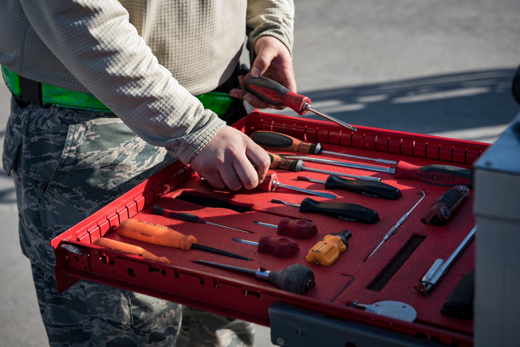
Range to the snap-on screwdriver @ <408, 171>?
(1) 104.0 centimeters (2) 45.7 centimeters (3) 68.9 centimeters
1

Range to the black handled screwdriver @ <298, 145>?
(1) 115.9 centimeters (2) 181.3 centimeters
1

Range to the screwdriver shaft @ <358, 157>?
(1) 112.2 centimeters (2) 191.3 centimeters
1

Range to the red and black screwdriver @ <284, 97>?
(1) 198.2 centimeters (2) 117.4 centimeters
2

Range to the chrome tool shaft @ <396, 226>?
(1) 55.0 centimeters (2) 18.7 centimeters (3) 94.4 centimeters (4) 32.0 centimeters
3

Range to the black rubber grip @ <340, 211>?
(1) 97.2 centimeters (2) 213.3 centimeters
1

